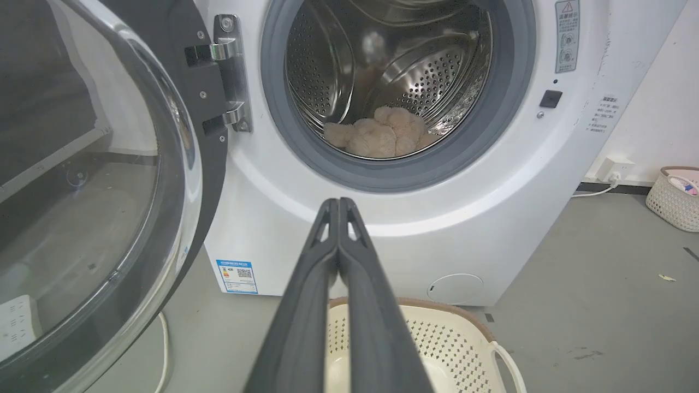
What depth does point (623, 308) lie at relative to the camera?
632 millimetres

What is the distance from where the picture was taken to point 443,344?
1.600ft

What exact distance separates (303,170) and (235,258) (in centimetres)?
23.9

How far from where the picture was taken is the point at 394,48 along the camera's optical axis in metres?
0.659

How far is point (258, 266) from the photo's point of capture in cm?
52.6

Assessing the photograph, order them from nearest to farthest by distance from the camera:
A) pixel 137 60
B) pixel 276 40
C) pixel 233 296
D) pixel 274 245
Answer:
pixel 137 60 < pixel 276 40 < pixel 274 245 < pixel 233 296

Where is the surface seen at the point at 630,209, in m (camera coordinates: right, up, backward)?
(1.092, -0.078, -0.967)

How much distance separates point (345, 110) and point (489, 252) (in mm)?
498

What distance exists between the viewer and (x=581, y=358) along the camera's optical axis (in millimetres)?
532

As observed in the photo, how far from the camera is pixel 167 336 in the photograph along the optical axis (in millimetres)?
529

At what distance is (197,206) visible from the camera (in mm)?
224

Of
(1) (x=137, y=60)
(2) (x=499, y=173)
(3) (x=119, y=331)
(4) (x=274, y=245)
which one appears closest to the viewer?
(1) (x=137, y=60)

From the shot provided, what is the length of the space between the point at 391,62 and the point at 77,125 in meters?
0.638

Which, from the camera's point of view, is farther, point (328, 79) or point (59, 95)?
point (328, 79)

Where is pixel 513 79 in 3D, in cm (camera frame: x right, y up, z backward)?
(21.1, 13.8, -33.0)

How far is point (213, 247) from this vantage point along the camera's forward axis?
0.495 m

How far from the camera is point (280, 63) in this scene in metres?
0.330

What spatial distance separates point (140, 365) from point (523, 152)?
763 millimetres

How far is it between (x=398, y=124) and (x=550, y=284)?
0.587 metres

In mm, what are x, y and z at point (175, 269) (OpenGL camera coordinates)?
(-146, -69, -227)

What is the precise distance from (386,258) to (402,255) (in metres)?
0.029

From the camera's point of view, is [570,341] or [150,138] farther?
[570,341]
